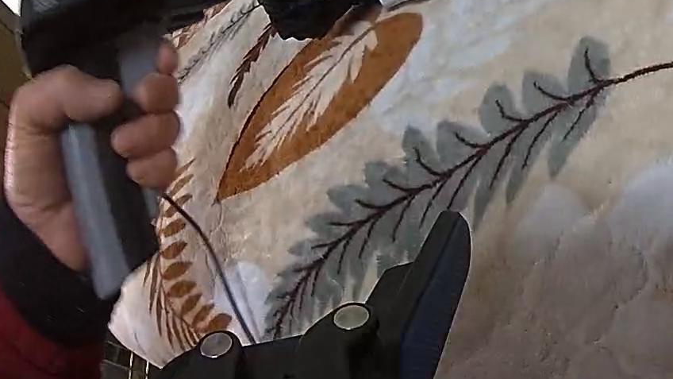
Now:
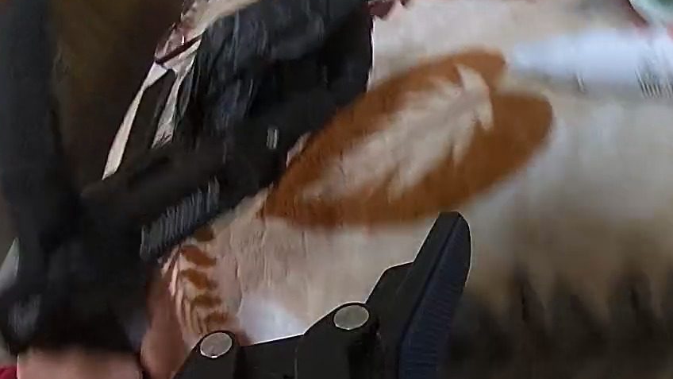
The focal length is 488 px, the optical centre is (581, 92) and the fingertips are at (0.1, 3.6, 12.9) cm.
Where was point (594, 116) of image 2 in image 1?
[450, 4]
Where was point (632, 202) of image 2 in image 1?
[489, 46]
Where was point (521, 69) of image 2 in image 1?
[393, 1]
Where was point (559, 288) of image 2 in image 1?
[443, 130]
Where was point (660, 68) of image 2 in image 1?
out of view
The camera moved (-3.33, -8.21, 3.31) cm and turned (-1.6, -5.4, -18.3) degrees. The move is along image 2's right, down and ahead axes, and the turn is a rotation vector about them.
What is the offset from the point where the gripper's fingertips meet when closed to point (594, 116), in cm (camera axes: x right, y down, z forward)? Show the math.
Match in image 1: (450, 4)
Lens distortion: small
Without the rotation = (450, 4) rotated by (1.6, 5.4, 18.3) degrees = (533, -37)
Disparity in y = -37 - 116 = -153 px
Pixels from centre = -37 - 92 = -129 px
Depth = (focal length * move down - pixels from centre * move ahead) / disparity = (488 * (-8.21) - (-129) * 3.31) / (-153) = (-4006.48 - (-426.99)) / (-153) = -3579.49 / (-153) = 23.4 cm
Right of the camera = (x - centre x) * depth / focal length = (594 - 581) * 23.4 / 488 = 0.6 cm
Down from the camera = (y - centre y) * depth / focal length = (116 - 92) * 23.4 / 488 = 1.2 cm
Offset = (right, down, depth) - fingertips = (0.6, 1.2, 23.4) - (0.1, 3.6, 12.9) = (0.5, -2.4, 10.5) cm
If I closed now, would that point be between the fingertips? no
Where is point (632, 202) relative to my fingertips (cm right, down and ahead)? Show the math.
Match in image 1: (489, 46)
Lens distortion: small
Without the rotation = (489, 46) rotated by (1.6, 5.4, 18.3) degrees = (556, 14)
Disparity in y = 14 - 202 = -188 px
Pixels from centre = 14 - 92 = -78 px
Depth = (focal length * move down - pixels from centre * move ahead) / disparity = (488 * (-8.21) - (-78) * 3.31) / (-188) = (-4006.48 - (-258.18)) / (-188) = -3748.3 / (-188) = 19.9 cm
Right of the camera = (x - centre x) * depth / focal length = (632 - 581) * 19.9 / 488 = 2.1 cm
Down from the camera = (y - centre y) * depth / focal length = (202 - 92) * 19.9 / 488 = 4.5 cm
Offset = (right, down, depth) - fingertips = (2.1, 4.5, 19.9) - (0.1, 3.6, 12.9) = (2.0, 0.9, 7.0) cm
If I closed now, would that point be between the fingertips? no
